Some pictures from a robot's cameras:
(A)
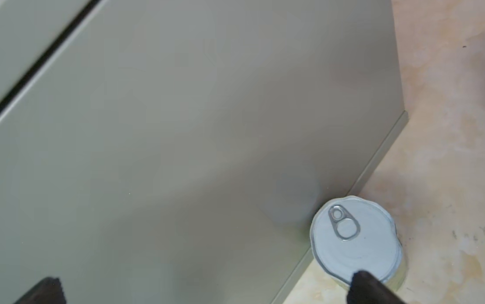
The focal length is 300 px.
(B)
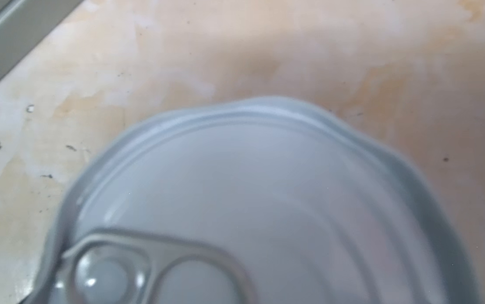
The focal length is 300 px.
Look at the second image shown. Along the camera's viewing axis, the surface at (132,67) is 107 mm out.
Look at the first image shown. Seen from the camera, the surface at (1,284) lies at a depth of 124 mm.
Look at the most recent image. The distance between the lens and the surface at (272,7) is 111 mm.
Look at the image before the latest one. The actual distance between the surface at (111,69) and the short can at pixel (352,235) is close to 252 mm.
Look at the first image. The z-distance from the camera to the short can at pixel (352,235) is 291 mm.
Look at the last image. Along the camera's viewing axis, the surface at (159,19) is 107 mm out.
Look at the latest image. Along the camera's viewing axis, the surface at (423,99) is 116 mm out.
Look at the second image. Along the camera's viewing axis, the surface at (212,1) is 108 mm out.
